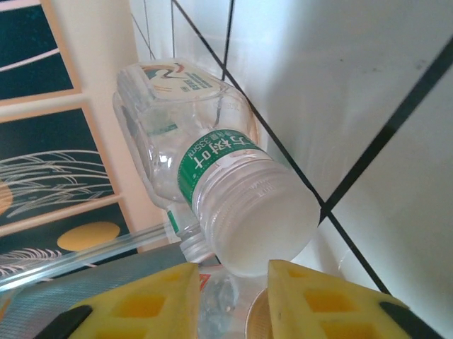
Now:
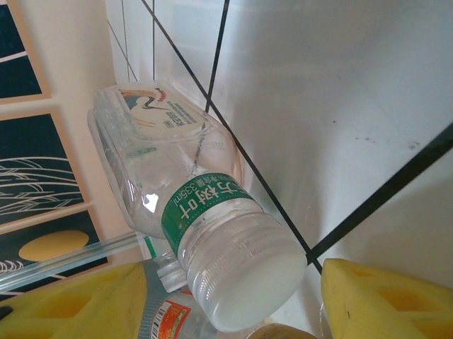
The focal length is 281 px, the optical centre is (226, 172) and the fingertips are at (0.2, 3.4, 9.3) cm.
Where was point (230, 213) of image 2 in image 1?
[241, 161]
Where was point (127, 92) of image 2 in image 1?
[147, 67]
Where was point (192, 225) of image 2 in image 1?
[205, 173]
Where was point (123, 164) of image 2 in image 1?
[142, 127]
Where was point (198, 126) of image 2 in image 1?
[213, 89]
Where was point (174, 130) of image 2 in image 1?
[190, 93]
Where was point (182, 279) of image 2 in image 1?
[204, 251]
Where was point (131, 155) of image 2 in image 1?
[151, 120]
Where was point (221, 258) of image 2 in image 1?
[230, 199]
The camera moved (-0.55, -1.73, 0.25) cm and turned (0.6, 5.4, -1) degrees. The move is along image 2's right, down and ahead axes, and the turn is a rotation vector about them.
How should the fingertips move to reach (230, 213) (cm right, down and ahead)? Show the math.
Match in image 1: (241, 161)
Lens distortion: small
With the camera's turn undone = (241, 161) rotated by (-0.6, -5.4, 1) degrees = (215, 164)
Disparity in y = 164 − 213 = -49 px
Pixels from centre = 164 − 172 = -8 px
Depth = (focal length × move down − pixels from centre × move ahead) ÷ disparity = (281 × (-1.73) − (-8) × 0.25) ÷ (-49) = (-486.13 − (-2)) ÷ (-49) = -484.13 ÷ (-49) = 9.9 cm
Right of the camera = (x − centre x) × depth ÷ focal length = (230 − 226) × 9.9 ÷ 281 = 0.1 cm
Down from the camera = (y − centre y) × depth ÷ focal length = (213 − 172) × 9.9 ÷ 281 = 1.4 cm
Offset = (right, down, depth) − fingertips = (0.1, 1.4, 9.9) − (0.2, 3.4, 9.3) = (-0.1, -2.0, 0.6) cm
Is that point where the fingertips would close? maybe
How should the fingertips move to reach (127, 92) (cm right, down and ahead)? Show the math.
Match in image 1: (147, 67)
Lens distortion: small
With the camera's turn undone = (147, 67) rotated by (-0.6, -5.4, 1) degrees = (120, 65)
Disparity in y = 65 − 92 = -27 px
Pixels from centre = 65 − 172 = -107 px
Depth = (focal length × move down − pixels from centre × move ahead) ÷ disparity = (281 × (-1.73) − (-107) × 0.25) ÷ (-27) = (-486.13 − (-26.75)) ÷ (-27) = -459.38 ÷ (-27) = 17.0 cm
Right of the camera = (x − centre x) × depth ÷ focal length = (127 − 226) × 17.0 ÷ 281 = -6.0 cm
Down from the camera = (y − centre y) × depth ÷ focal length = (92 − 172) × 17.0 ÷ 281 = -4.8 cm
Offset = (right, down, depth) − fingertips = (-6.0, -4.8, 17.0) − (0.2, 3.4, 9.3) = (-6.2, -8.2, 7.7) cm
Is that point where the fingertips would close? no
